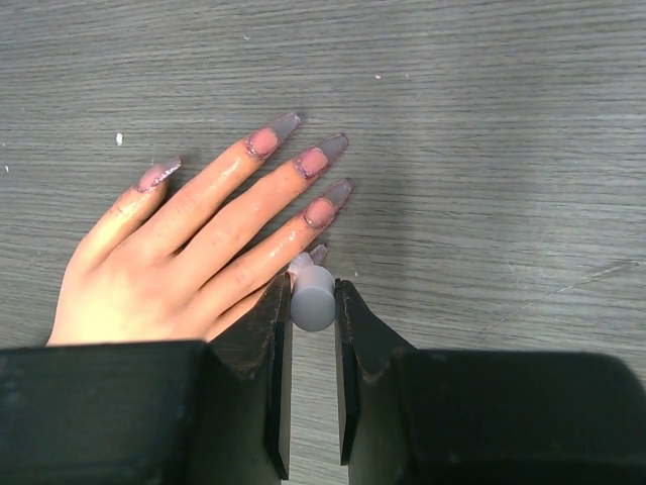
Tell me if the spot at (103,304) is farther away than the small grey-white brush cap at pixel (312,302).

yes

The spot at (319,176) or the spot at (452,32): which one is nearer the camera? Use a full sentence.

Depth-wise, of the spot at (319,176) and the spot at (452,32), the nearer is the spot at (452,32).

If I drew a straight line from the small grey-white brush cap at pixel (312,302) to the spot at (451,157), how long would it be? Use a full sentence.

The 3D distance between the small grey-white brush cap at pixel (312,302) and the spot at (451,157) comes to 0.079 m.

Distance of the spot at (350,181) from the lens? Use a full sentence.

The spot at (350,181) is at a depth of 0.164 m.

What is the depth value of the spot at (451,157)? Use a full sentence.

The camera is separated from the spot at (451,157) by 0.152 m.

